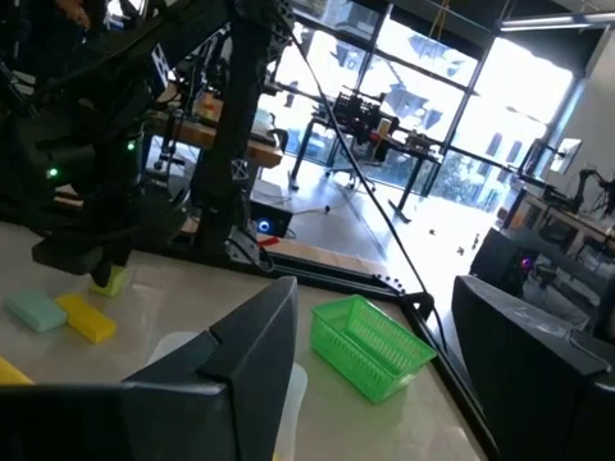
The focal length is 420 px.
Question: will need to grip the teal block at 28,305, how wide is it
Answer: Approximately 0.035 metres

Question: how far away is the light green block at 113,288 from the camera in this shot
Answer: Approximately 0.518 metres

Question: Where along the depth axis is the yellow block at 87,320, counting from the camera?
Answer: Approximately 0.452 metres

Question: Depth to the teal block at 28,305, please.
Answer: Approximately 0.445 metres

